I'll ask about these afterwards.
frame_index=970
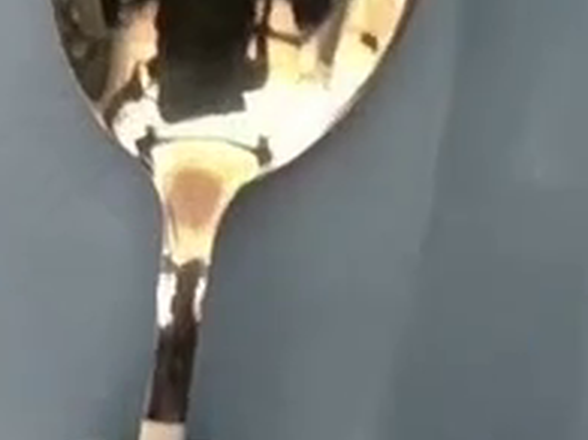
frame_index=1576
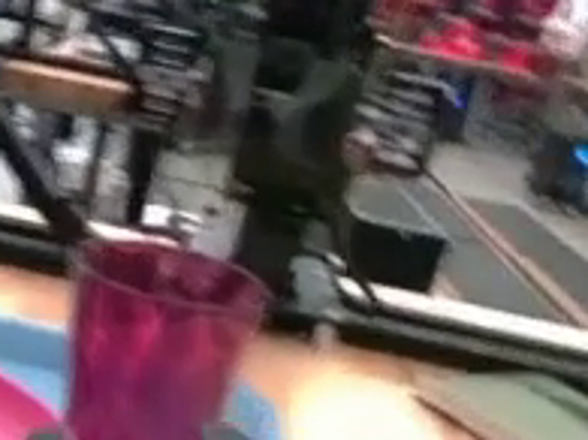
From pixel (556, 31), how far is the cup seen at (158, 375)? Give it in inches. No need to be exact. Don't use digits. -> two hundred nineteen inches
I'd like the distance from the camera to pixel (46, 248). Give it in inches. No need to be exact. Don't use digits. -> thirty-one inches
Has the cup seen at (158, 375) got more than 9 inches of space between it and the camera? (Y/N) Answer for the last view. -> Y
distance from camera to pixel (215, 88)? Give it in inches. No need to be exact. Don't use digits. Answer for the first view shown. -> four inches
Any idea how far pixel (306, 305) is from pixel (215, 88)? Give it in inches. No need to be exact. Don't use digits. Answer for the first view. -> one inch
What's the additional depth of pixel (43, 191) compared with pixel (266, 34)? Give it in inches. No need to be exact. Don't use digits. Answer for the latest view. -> seven inches
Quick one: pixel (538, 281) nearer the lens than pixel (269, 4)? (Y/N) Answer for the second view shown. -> N
